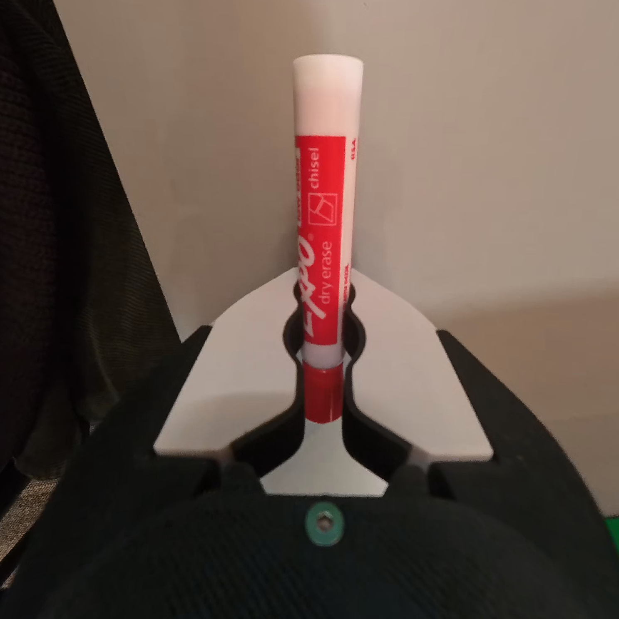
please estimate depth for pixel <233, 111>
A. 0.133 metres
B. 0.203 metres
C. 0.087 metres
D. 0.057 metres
A
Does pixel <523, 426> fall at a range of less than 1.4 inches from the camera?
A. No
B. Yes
A
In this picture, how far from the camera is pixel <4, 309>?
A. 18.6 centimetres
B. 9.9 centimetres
A
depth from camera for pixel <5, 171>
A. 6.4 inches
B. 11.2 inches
A
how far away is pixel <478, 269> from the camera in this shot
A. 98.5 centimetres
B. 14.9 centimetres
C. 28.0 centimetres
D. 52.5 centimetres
B
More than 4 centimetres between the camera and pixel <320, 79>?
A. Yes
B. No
A
